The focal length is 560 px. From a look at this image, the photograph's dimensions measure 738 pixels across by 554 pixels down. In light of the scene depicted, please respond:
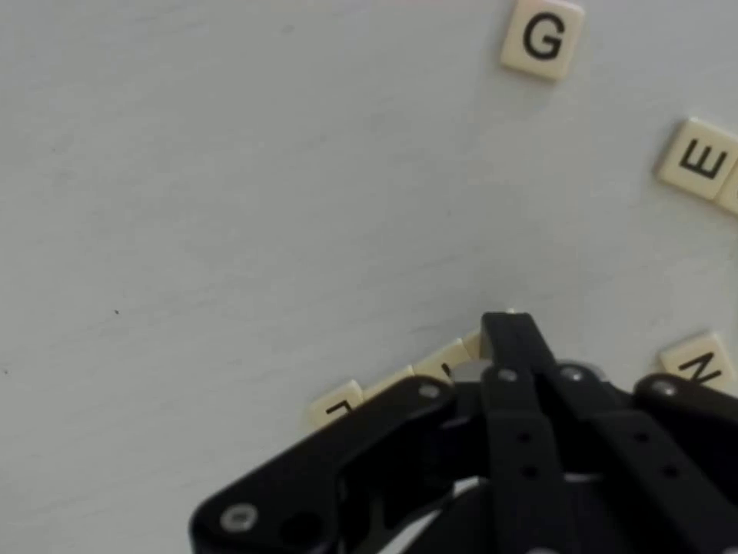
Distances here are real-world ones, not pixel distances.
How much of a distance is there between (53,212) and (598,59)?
6.52 inches

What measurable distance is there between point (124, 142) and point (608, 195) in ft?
0.465

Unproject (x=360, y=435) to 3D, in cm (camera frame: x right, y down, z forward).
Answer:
(-0.2, 2.9, 10.5)

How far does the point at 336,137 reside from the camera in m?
0.164

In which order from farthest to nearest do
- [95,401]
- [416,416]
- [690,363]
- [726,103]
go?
[95,401] > [690,363] > [726,103] > [416,416]

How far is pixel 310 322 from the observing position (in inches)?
7.16

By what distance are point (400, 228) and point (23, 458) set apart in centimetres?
15.8

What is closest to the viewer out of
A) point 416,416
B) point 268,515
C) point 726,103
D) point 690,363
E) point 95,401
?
point 268,515

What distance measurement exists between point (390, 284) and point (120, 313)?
0.087 meters

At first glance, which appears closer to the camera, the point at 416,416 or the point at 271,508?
the point at 271,508

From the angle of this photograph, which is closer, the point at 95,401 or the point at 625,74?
the point at 625,74

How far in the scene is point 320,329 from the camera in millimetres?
182

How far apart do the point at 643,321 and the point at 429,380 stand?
88mm

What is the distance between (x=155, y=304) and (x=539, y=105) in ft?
0.433

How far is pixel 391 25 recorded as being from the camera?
153 mm

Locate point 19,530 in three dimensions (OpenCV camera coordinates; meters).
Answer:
(-0.128, 0.094, 0.218)

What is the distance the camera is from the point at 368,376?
0.185m

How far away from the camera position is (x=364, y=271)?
0.175 meters

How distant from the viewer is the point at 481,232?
0.167m

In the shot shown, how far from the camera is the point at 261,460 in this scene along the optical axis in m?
0.199

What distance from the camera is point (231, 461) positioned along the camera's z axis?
0.200 m

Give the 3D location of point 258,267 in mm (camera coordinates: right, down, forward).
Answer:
(-34, -3, 178)

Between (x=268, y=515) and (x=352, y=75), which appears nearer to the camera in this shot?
(x=268, y=515)
